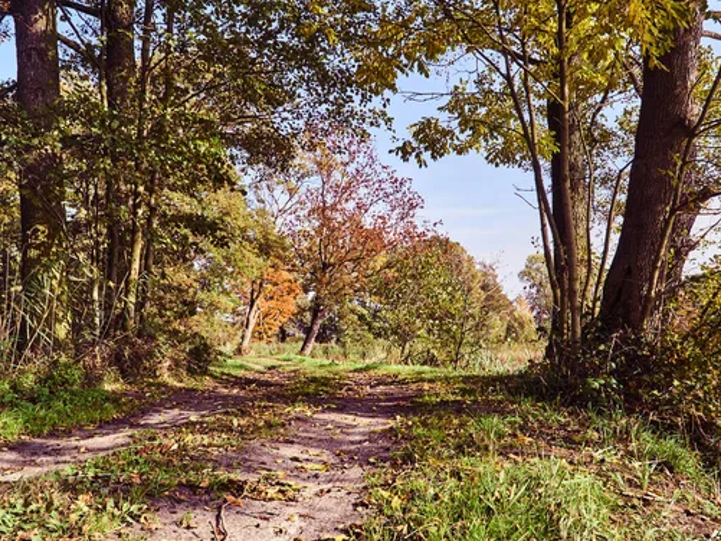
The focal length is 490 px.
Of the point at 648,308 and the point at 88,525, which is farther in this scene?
the point at 648,308

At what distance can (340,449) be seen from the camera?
426 centimetres

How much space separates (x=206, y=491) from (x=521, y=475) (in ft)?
6.50

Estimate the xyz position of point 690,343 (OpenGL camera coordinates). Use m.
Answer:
(3.31, -0.73, -5.06)

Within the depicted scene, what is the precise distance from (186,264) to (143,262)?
4889mm

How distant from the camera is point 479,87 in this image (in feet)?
21.3

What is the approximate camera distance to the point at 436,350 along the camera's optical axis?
42.4 ft

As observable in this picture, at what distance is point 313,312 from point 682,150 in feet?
45.8

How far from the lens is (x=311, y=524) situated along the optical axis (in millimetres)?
2758

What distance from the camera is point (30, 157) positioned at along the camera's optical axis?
5.59 meters

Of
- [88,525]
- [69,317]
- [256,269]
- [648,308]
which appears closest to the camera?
[88,525]

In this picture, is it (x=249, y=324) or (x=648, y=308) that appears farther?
(x=249, y=324)

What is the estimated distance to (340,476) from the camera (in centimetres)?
355

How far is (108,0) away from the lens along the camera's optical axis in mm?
7424

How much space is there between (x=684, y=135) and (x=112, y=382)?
7.60 m

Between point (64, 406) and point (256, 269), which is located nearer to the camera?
point (64, 406)

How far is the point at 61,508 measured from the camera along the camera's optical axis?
2617 millimetres

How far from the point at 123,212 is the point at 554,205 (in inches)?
250

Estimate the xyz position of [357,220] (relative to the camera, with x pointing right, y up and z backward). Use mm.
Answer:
(-120, 1759, -17253)

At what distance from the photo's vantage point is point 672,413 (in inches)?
183

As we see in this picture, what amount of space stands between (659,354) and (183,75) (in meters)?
7.80

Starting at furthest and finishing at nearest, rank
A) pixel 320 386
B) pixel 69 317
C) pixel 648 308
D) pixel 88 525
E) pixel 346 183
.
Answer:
1. pixel 346 183
2. pixel 320 386
3. pixel 69 317
4. pixel 648 308
5. pixel 88 525

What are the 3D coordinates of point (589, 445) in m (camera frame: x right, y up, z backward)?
(1.81, -1.38, -3.95)
